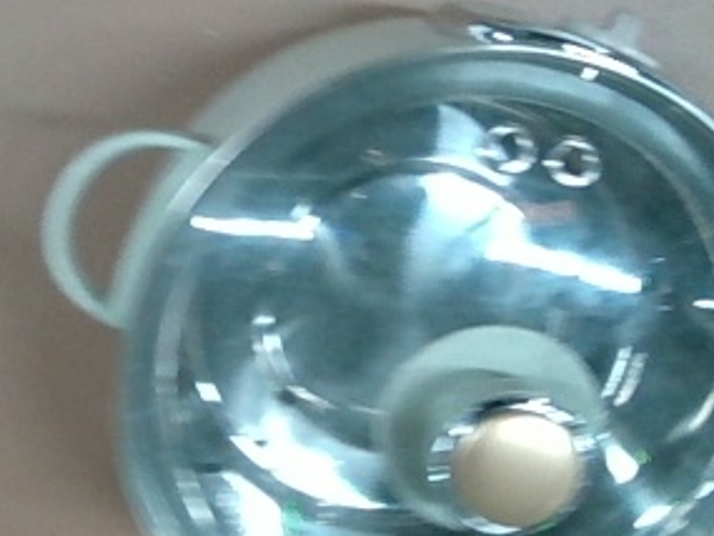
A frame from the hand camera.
(1) Do you know how wide the lid knob at (517,467) is?
1. 0.08 metres 2. 0.04 metres
Solution: 2.
(2) What depth would a depth sensor at the camera report for the lid knob at (517,467)?
1. 0.55 metres 2. 0.28 metres 3. 2.20 metres 4. 1.10 metres
Solution: 2.
